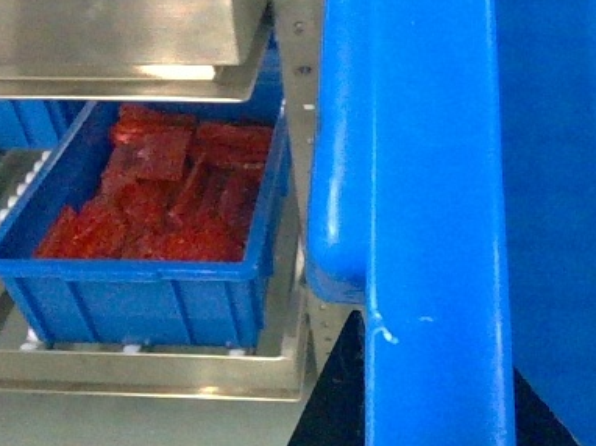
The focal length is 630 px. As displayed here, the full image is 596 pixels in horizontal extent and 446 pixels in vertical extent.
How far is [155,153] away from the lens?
1006 mm

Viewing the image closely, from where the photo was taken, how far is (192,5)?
438mm

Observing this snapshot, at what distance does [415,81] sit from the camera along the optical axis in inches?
2.76

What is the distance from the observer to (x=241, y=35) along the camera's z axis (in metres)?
0.466

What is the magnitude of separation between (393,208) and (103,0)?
1.388ft

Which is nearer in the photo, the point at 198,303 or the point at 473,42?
the point at 473,42

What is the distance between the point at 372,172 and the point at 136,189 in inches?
37.48

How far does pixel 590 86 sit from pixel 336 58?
0.657ft

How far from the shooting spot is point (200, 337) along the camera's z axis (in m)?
0.900

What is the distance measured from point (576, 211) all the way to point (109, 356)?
32.07 inches

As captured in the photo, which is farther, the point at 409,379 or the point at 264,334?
the point at 264,334

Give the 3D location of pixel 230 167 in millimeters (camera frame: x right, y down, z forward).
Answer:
(-108, -90, 1032)

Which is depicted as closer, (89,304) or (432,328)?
(432,328)

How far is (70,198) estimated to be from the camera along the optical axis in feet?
3.169

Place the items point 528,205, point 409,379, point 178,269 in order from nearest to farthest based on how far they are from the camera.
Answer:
point 409,379, point 528,205, point 178,269

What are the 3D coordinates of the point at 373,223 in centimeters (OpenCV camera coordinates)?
(0.8, 0.0, 6.7)

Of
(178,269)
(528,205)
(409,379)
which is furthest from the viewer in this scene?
(178,269)

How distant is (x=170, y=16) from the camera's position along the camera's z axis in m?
0.443

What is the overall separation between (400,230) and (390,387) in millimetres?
16

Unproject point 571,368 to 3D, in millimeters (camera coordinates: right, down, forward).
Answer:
(94, 50, 213)

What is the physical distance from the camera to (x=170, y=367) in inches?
36.51

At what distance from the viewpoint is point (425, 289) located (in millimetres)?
66
